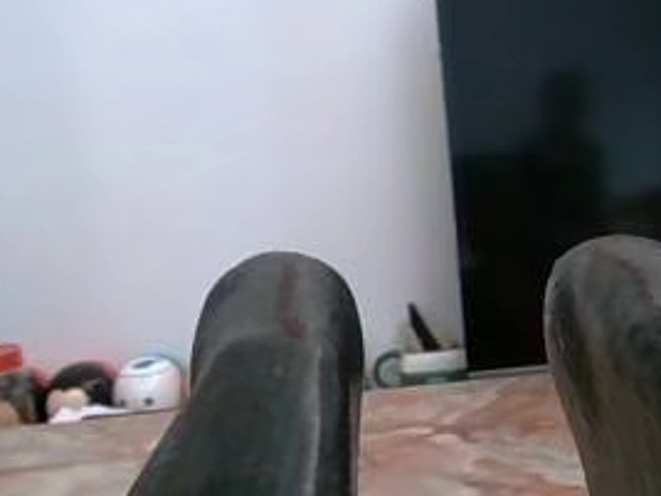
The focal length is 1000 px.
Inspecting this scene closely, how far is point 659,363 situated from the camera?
7.1 centimetres

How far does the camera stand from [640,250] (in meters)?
0.092

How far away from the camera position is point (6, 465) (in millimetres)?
843

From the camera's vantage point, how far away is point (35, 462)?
0.841 metres
